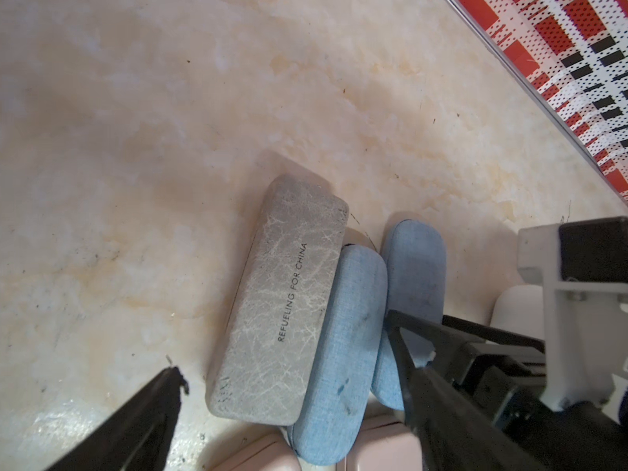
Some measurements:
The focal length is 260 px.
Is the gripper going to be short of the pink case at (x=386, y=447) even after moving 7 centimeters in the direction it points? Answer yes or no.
No
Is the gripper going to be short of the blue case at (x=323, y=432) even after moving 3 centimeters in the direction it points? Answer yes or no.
Yes
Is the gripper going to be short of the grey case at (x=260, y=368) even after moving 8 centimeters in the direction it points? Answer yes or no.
No
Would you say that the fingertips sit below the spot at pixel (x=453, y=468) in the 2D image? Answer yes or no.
No
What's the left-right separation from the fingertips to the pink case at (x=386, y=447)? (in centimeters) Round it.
Right 8 centimeters
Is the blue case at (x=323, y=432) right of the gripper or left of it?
Right
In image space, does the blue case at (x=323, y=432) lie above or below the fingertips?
Below
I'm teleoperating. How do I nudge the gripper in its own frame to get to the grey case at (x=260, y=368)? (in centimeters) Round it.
Left 2 centimeters; down 6 centimeters; forward 5 centimeters
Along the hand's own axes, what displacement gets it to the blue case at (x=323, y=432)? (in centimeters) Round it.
Right 2 centimeters; down 12 centimeters; forward 5 centimeters
